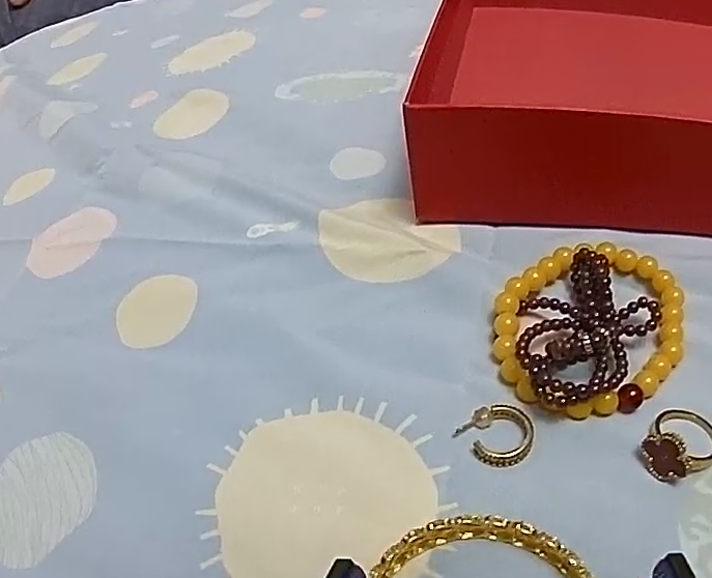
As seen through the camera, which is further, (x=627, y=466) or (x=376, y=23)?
(x=376, y=23)

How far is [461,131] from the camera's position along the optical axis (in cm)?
20.1

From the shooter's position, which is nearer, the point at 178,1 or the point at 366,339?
the point at 366,339

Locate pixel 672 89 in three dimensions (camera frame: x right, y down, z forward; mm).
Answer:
(155, -110, 290)

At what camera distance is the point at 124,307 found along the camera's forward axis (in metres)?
0.231

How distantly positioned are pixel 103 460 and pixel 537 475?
13.1 centimetres

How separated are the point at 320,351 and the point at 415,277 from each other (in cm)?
4.2

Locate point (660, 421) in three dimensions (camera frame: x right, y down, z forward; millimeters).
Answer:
(82, 35, 156)

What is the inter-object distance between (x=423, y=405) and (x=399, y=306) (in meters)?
0.040

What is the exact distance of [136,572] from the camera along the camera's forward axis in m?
0.155

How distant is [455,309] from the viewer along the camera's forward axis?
0.201 metres

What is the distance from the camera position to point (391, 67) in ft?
1.109

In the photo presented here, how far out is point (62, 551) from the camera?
16.3cm

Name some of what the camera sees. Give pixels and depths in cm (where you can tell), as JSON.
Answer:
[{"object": "light blue spotted cloth", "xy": [91, 351], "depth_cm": 21.9}, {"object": "empty red box", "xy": [698, 149], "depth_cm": 18.3}, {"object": "ring", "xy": [677, 446]}]

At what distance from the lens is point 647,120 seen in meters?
0.182

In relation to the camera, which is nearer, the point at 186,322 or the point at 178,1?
the point at 186,322

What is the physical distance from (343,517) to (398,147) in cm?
16.9

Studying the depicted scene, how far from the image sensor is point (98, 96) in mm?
393
